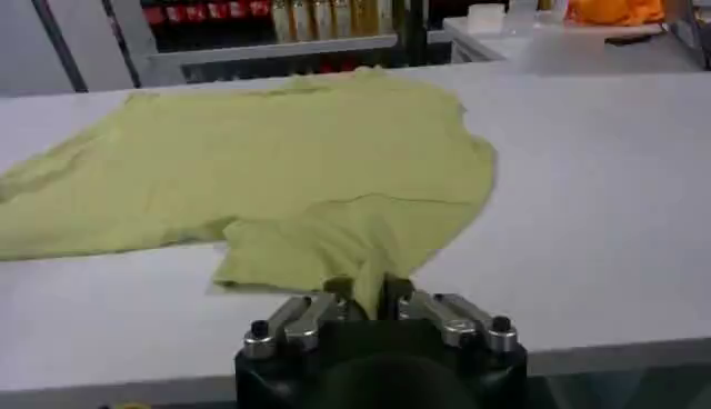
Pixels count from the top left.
distance from the spot at pixel (676, 62) to the T-shirt at (278, 167) is roughly 0.692 metres
The T-shirt at (278, 167) is at a depth of 0.378 metres.
The spot at pixel (319, 160) appears at a camera distance of 0.386 metres.
The z-distance from the camera to the spot at pixel (548, 115) is 0.459 metres.
The spot at pixel (74, 169) has a depth from the camera of 0.400 metres.
By my estimate, the spot at pixel (676, 62) is 0.614 metres from the camera.
The Euclidean distance from the spot at pixel (319, 160) to the spot at pixel (74, 169) measures 0.272 metres.
Of the spot at pixel (280, 30) and the spot at pixel (599, 230), the shallower in depth is the spot at pixel (599, 230).
